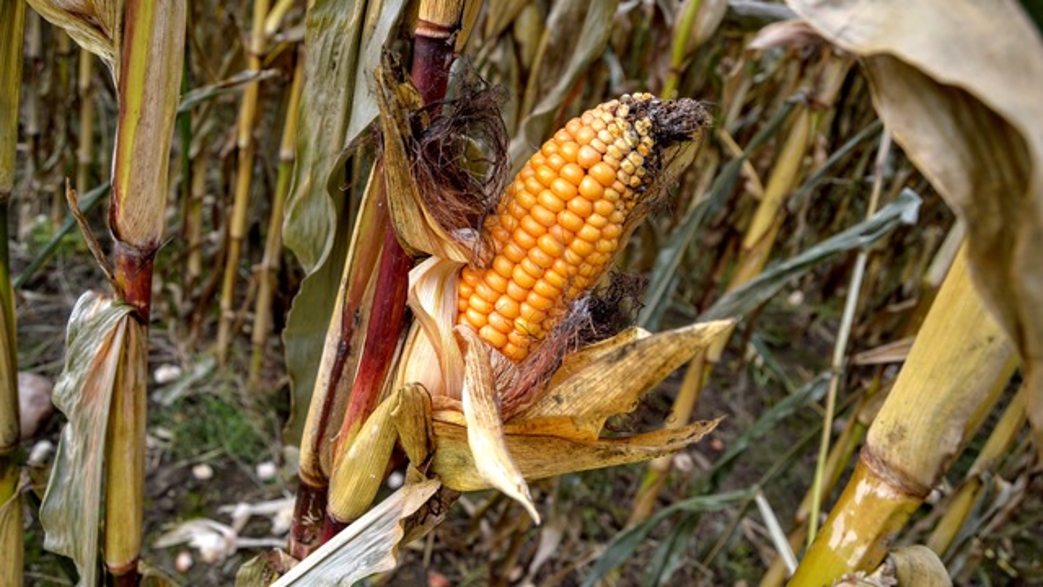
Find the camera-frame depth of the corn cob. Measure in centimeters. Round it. 41 centimeters
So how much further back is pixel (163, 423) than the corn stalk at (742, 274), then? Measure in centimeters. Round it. 14 centimeters
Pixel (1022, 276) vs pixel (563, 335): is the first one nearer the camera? yes
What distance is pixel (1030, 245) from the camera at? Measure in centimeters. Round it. 27 centimeters
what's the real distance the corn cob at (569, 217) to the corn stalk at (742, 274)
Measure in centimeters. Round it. 43 centimeters
